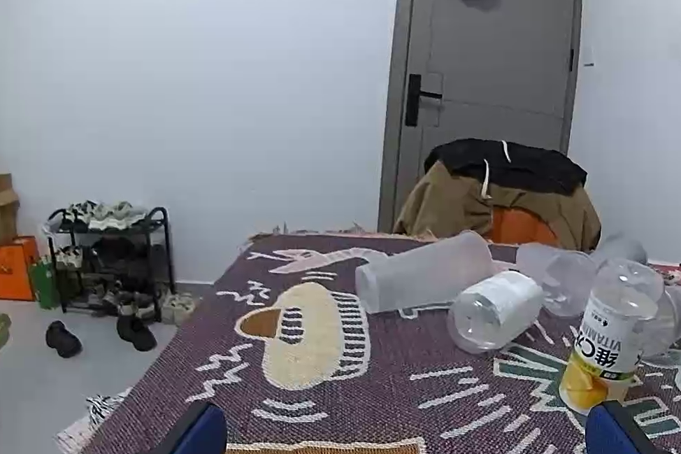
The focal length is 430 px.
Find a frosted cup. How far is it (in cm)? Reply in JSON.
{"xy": [433, 273], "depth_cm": 50.2}
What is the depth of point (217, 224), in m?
1.929
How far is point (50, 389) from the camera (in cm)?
121.6
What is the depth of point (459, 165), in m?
1.283
